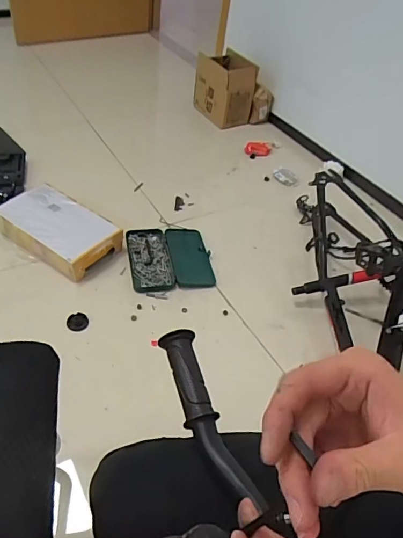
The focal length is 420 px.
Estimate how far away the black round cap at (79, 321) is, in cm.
110.2
